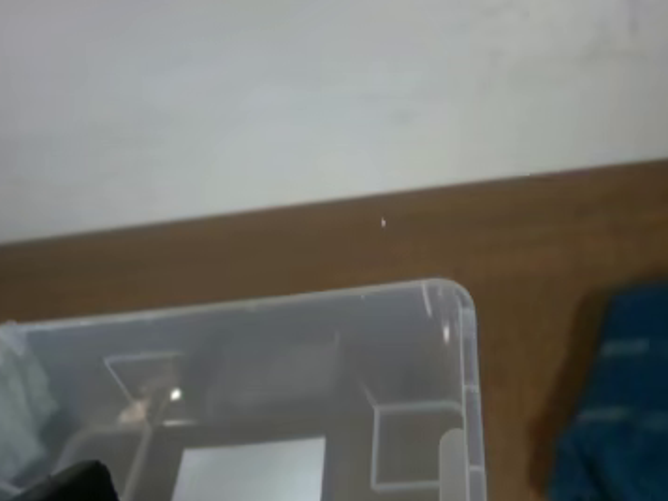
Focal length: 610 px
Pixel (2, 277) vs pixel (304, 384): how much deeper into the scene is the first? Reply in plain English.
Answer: 29.6 cm more distance.
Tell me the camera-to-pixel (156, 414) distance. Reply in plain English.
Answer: 54.3 cm or so.
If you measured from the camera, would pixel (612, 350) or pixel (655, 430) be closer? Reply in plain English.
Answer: The closer one is pixel (655, 430).
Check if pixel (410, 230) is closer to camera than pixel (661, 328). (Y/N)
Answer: N
